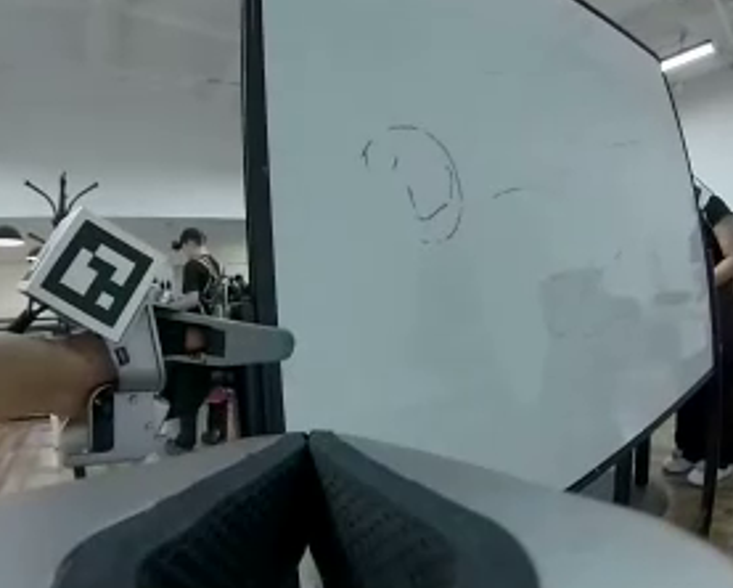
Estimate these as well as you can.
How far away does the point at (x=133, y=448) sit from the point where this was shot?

It's about 0.237 metres away.

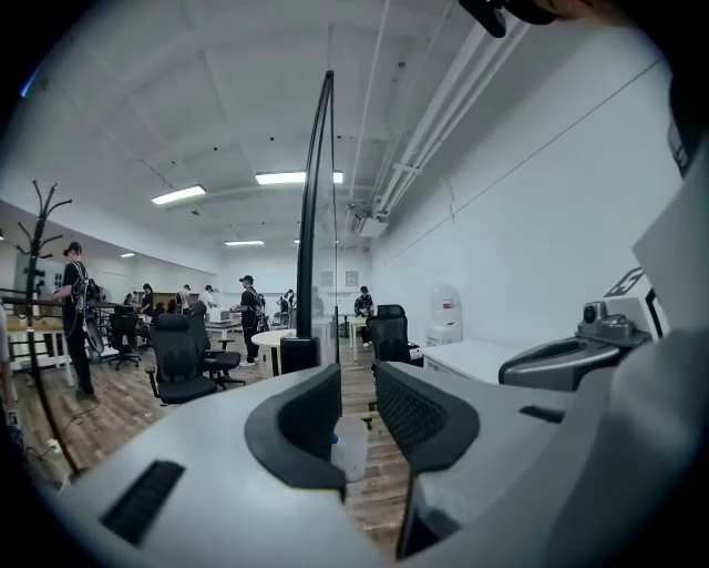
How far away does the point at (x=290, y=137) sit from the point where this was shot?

It's about 2.087 metres away.

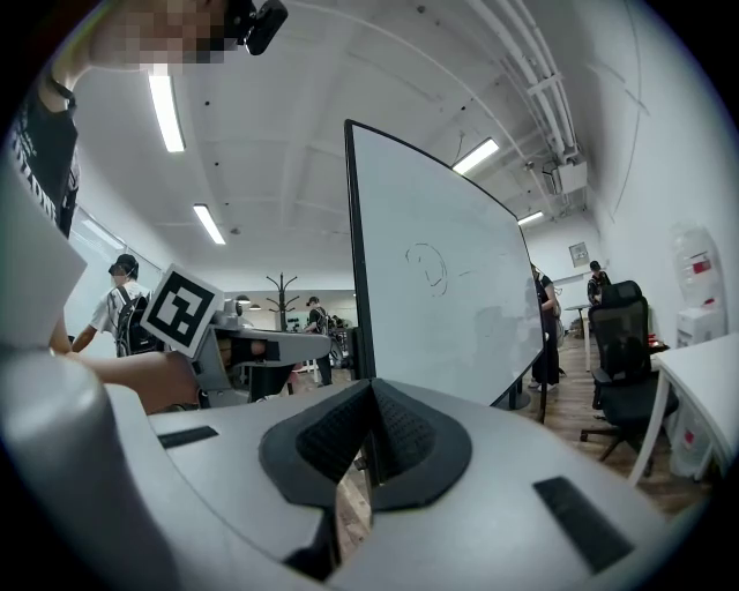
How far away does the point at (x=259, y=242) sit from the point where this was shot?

It's about 4.435 metres away.

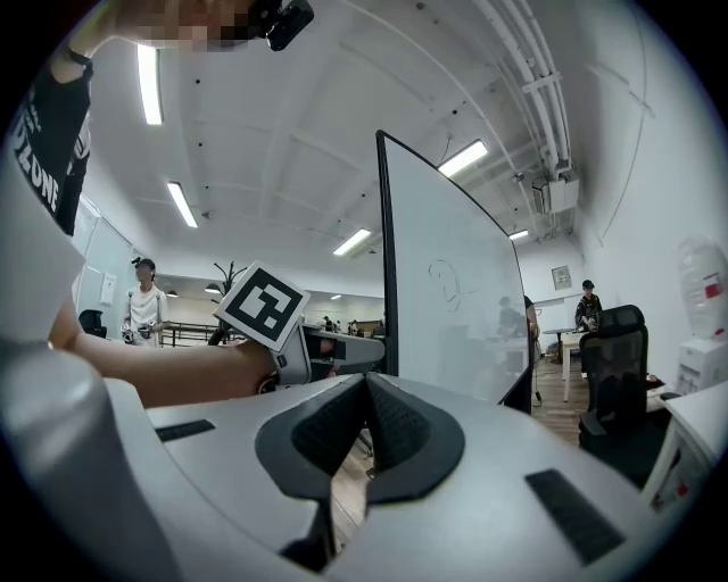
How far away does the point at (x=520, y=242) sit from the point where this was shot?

It's about 3.486 metres away.

